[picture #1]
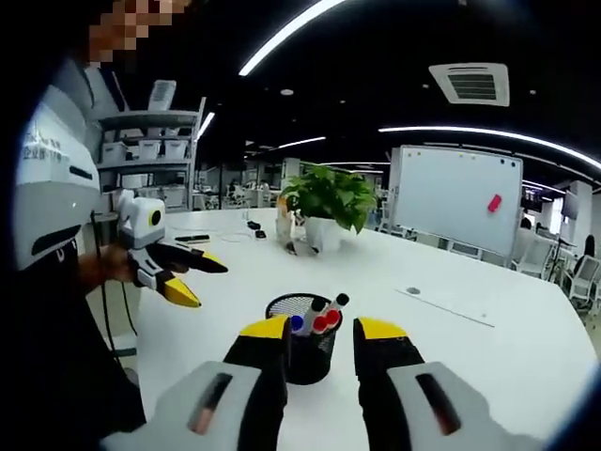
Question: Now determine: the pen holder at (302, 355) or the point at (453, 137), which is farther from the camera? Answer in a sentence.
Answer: Out of the pen holder at (302, 355) and the point at (453, 137), the one further from the camera is the point at (453, 137).

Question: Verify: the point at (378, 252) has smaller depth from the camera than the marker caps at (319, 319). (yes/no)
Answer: No.

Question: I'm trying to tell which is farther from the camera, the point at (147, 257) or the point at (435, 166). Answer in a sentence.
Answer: Of the pair the point at (147, 257) and the point at (435, 166), the one farther out is the point at (435, 166).

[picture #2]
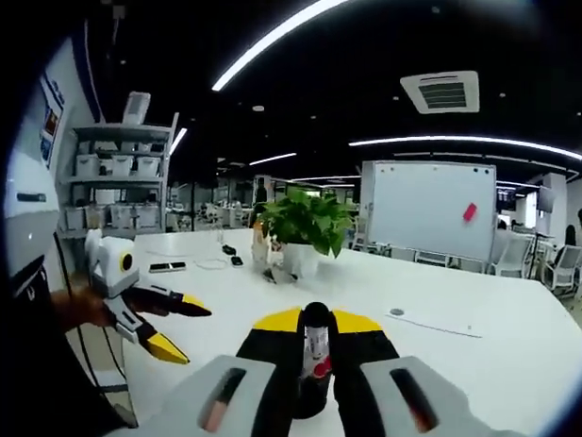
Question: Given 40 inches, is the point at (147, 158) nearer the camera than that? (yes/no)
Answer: No.

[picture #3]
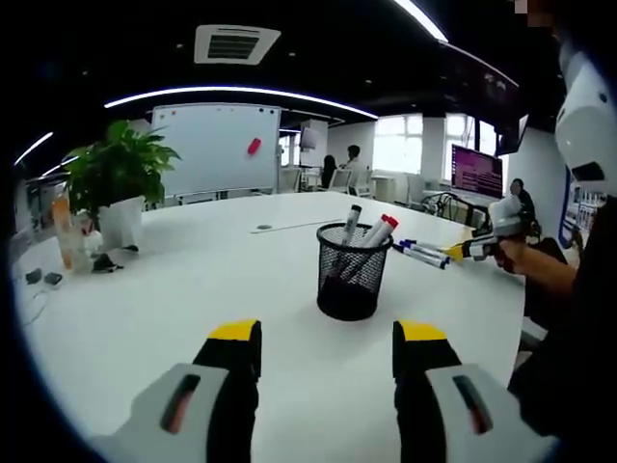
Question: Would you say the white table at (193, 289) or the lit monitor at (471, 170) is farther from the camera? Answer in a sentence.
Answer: Comparing the white table at (193, 289) with the lit monitor at (471, 170), the object at greater depth is the lit monitor.

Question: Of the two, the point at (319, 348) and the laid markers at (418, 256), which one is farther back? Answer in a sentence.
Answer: When the point at (319, 348) and the laid markers at (418, 256) are compared by camera distance, the farther is the laid markers at (418, 256).

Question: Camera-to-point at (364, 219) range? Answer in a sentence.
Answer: Along the camera's viewing axis, the point at (364, 219) is 27.6 inches out.

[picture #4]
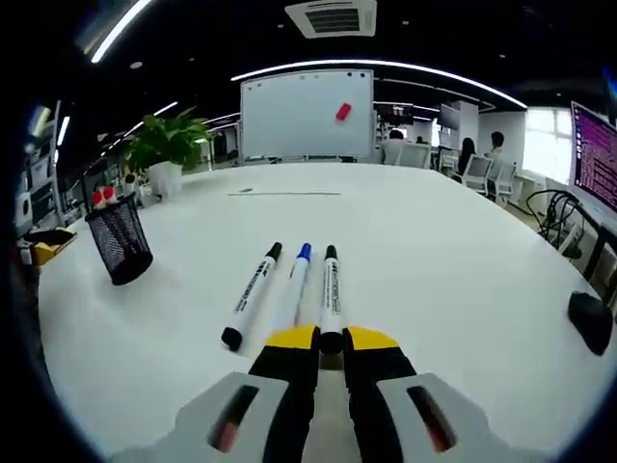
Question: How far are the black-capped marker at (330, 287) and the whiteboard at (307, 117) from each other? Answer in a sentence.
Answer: The real-world distance between the black-capped marker at (330, 287) and the whiteboard at (307, 117) is approximately 51.1 inches.

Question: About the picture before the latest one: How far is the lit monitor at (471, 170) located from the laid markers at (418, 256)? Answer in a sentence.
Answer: Going straight from the lit monitor at (471, 170) to the laid markers at (418, 256) covers 29.0 inches.

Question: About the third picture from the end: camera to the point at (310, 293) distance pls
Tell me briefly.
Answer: The point at (310, 293) sits 23.9 inches from the camera.

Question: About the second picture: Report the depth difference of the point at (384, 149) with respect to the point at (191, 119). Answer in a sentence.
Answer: The point at (384, 149) sits deeper in the scene than the point at (191, 119), by 34.5 inches.

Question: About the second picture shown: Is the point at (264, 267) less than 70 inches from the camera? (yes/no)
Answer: Yes.

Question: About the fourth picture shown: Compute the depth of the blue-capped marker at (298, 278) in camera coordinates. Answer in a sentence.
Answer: The z-distance from the camera to the blue-capped marker at (298, 278) is 6.7 inches.

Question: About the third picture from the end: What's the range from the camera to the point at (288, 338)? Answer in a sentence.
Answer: The distance from the camera to the point at (288, 338) comes out to 3.1 inches.

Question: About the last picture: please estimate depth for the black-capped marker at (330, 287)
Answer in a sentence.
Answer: The camera depth at the black-capped marker at (330, 287) is 6.1 inches.

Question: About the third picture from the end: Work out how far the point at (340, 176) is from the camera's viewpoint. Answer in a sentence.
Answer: Seen from the camera, the point at (340, 176) lies at a depth of 198.3 inches.

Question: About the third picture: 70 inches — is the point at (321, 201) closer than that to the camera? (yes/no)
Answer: Yes.

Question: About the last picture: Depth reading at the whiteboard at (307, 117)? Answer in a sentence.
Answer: From where the picture was taken, the whiteboard at (307, 117) is about 46.0 inches away.

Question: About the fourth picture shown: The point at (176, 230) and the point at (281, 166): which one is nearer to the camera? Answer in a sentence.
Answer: Of the point at (176, 230) and the point at (281, 166), the one in front from the camera's view is the point at (176, 230).

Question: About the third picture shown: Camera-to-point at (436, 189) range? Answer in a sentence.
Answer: As far as I can tell, the point at (436, 189) is 139.5 inches from the camera.

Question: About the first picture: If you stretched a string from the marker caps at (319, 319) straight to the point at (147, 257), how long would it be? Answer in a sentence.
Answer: Taking depth into account, the marker caps at (319, 319) and the point at (147, 257) are 10.0 inches apart.

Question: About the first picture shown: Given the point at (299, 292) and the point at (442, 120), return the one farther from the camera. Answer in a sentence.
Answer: For the point at (299, 292) versus the point at (442, 120), the deeper object is the point at (442, 120).

